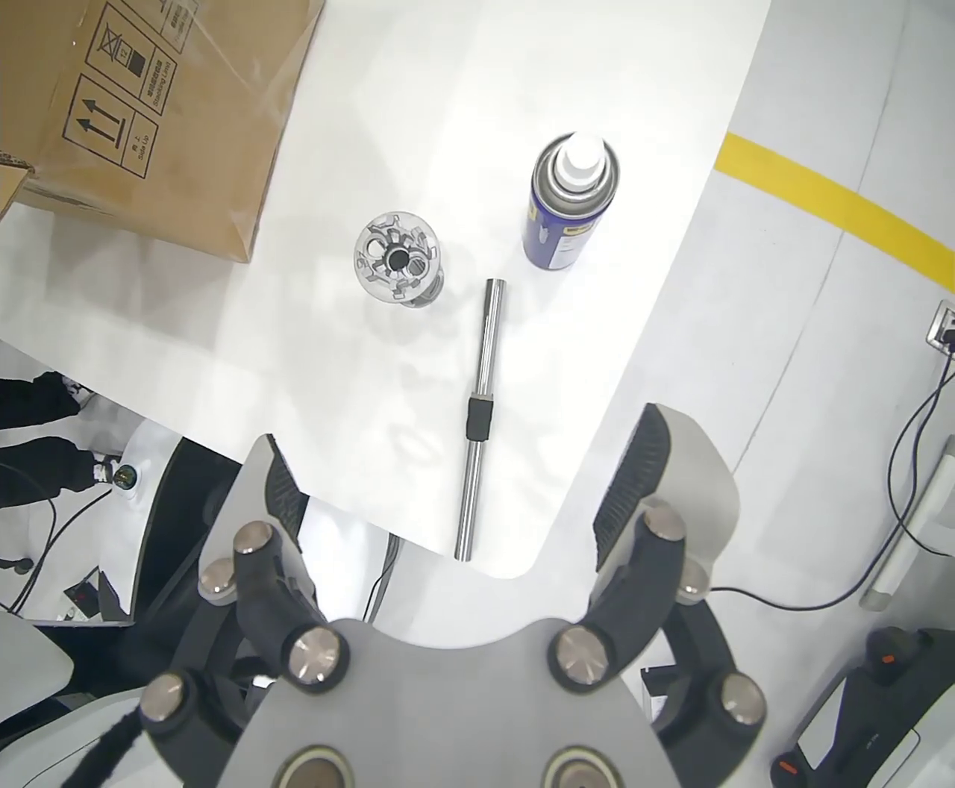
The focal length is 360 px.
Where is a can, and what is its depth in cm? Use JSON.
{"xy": [570, 202], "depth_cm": 18.3}
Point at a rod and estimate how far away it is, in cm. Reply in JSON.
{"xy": [483, 388], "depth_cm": 28.9}
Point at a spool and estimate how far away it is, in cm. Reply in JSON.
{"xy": [396, 257], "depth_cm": 23.2}
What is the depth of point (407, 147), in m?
0.28
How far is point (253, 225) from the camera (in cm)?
29.4
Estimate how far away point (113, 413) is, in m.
1.05
